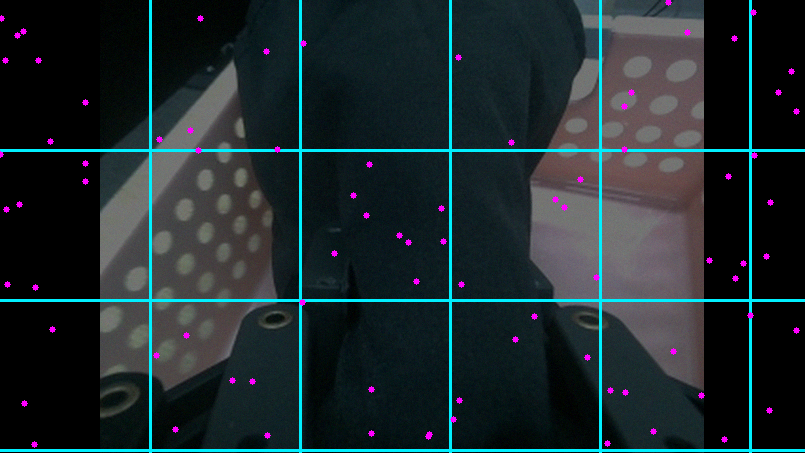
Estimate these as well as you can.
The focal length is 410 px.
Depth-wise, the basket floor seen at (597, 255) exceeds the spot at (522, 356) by 137 millimetres.
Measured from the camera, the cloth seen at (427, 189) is 69 millimetres away.
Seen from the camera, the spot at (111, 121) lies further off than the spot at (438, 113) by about 1004 millimetres.
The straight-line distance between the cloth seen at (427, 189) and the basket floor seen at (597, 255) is 158 millimetres.
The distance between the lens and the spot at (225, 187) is 167 millimetres.
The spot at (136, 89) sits 1112 millimetres from the camera.
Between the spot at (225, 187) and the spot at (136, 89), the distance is 1224 millimetres.
